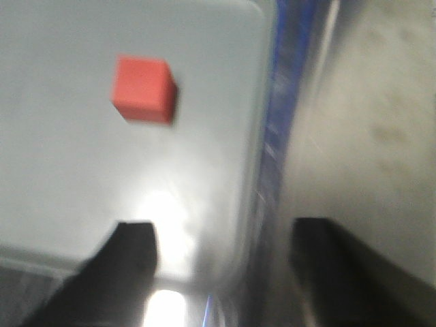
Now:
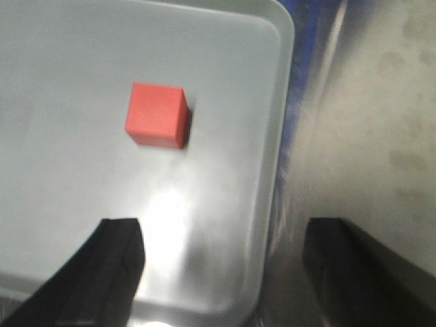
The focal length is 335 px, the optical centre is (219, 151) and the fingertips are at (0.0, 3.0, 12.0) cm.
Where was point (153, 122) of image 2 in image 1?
[139, 95]
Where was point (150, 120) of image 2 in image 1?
[136, 93]
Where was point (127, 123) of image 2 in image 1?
[113, 95]
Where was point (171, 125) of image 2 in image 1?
[156, 97]
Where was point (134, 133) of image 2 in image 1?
[121, 105]
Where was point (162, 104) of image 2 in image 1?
[147, 77]
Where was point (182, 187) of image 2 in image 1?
[171, 162]
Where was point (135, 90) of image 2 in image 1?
[121, 62]
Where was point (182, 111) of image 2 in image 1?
[168, 85]
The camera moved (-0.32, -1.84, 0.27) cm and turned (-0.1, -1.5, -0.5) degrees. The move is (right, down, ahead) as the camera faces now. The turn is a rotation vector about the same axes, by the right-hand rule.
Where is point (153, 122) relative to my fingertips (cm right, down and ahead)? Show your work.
In image 1: (139, 95)
Lens distortion: small
With the camera's turn undone = (139, 95) rotated by (0.1, 1.5, 0.5) degrees = (149, 94)
Disparity in y = 94 - 122 = -28 px
Pixels from centre = 94 - 151 = -57 px
Depth = (focal length * move down - pixels from centre * move ahead) / disparity = (335 * (-1.84) - (-57) * 0.27) / (-28) = (-616.4 - (-15.39)) / (-28) = -601.01 / (-28) = 21.5 cm
Right of the camera = (x - centre x) * depth / focal length = (153 - 219) * 21.5 / 335 = -4.2 cm
Down from the camera = (y - centre y) * depth / focal length = (122 - 151) * 21.5 / 335 = -1.9 cm
Offset = (right, down, depth) - fingertips = (-4.2, -1.9, 21.5) - (0.0, 3.0, 12.0) = (-4.2, -4.9, 9.5) cm
Between the fingers? no
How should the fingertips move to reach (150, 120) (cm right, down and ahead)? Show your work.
In image 1: (136, 93)
Lens distortion: small
With the camera's turn undone = (136, 93) rotated by (0.1, 1.5, 0.5) degrees = (146, 92)
Disparity in y = 92 - 120 = -28 px
Pixels from centre = 92 - 151 = -59 px
Depth = (focal length * move down - pixels from centre * move ahead) / disparity = (335 * (-1.84) - (-59) * 0.27) / (-28) = (-616.4 - (-15.93)) / (-28) = -600.47 / (-28) = 21.4 cm
Right of the camera = (x - centre x) * depth / focal length = (150 - 219) * 21.4 / 335 = -4.4 cm
Down from the camera = (y - centre y) * depth / focal length = (120 - 151) * 21.4 / 335 = -2.0 cm
Offset = (right, down, depth) - fingertips = (-4.4, -2.0, 21.4) - (0.0, 3.0, 12.0) = (-4.4, -5.0, 9.4) cm
Between the fingers? no
